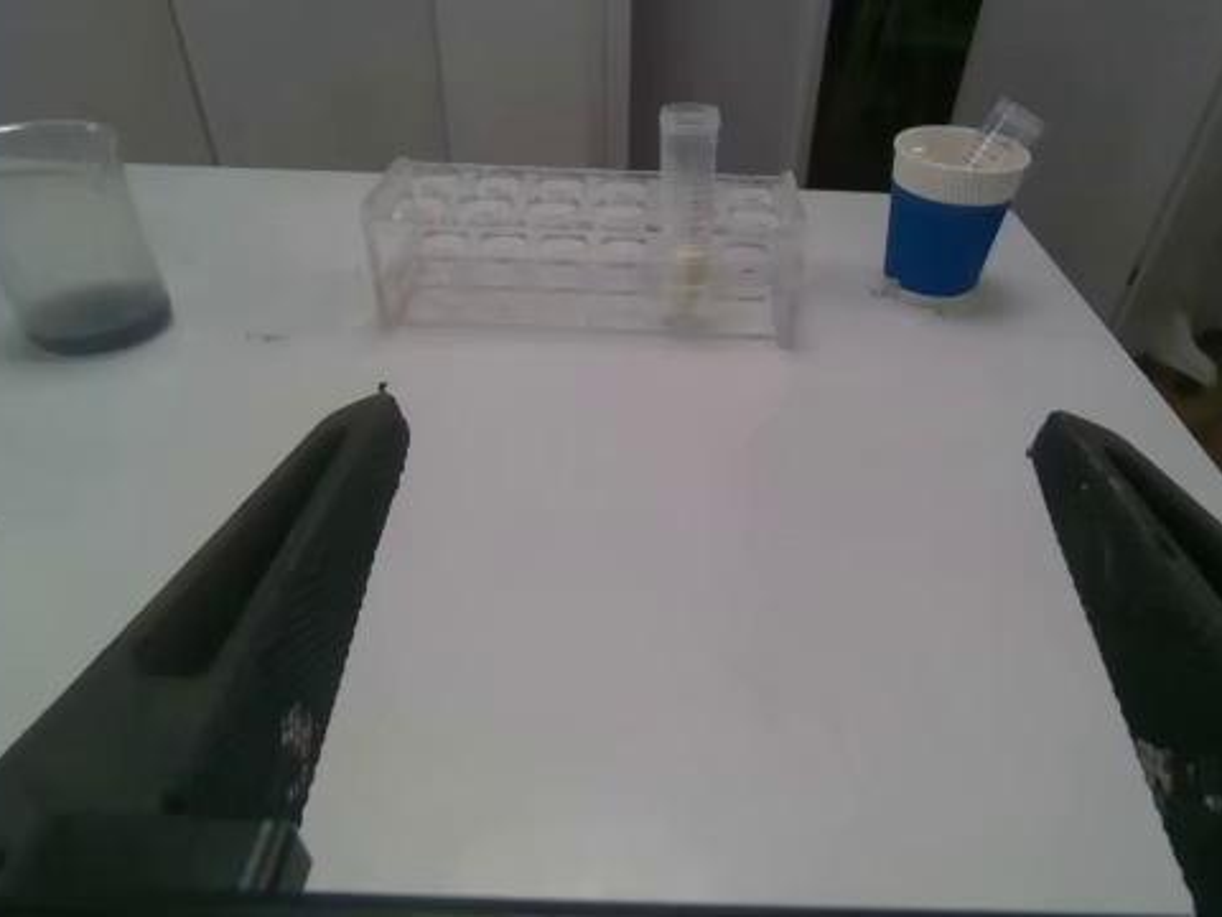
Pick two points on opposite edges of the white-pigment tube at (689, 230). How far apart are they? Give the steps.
Physical size ≈ 11.5 cm
Opposite edges: (689, 103), (689, 319)
Size in the image = 319 − 103 = 216 px
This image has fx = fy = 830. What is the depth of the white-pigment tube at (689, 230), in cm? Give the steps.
Distance from the camera = focal length × physical size ÷ size in the image = 830 × 11.5 ÷ 216 = 44.2 cm
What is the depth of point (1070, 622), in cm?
32.3
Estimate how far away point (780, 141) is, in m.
1.202
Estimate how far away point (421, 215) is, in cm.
46.1
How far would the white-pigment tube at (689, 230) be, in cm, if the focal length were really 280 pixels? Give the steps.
Distance from the camera = focal length × physical size ÷ size in the image = 280 × 11.5 ÷ 216 = 14.9 cm
